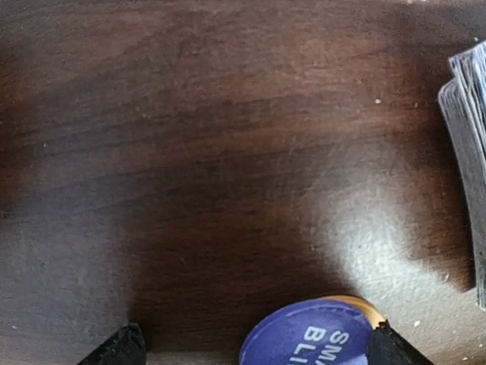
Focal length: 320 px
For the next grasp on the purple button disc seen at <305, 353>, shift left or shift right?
right
